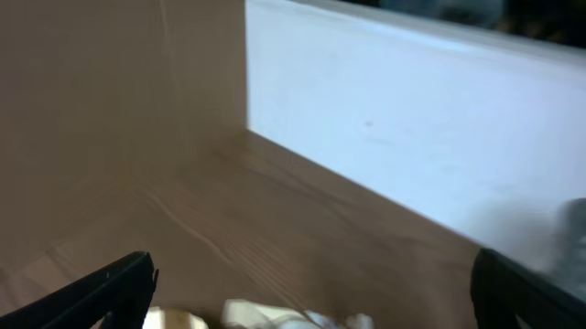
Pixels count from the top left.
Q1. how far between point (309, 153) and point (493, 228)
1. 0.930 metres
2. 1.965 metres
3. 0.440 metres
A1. 3. 0.440 metres

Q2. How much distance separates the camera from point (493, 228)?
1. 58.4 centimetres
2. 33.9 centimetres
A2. 1. 58.4 centimetres

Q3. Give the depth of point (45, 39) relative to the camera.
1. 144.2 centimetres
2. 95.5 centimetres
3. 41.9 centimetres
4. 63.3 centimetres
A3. 3. 41.9 centimetres

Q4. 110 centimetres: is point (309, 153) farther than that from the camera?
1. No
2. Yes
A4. 1. No

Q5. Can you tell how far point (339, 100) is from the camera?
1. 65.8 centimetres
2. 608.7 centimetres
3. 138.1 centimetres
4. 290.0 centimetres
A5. 1. 65.8 centimetres

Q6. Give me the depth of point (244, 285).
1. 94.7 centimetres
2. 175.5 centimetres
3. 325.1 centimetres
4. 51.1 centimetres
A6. 4. 51.1 centimetres

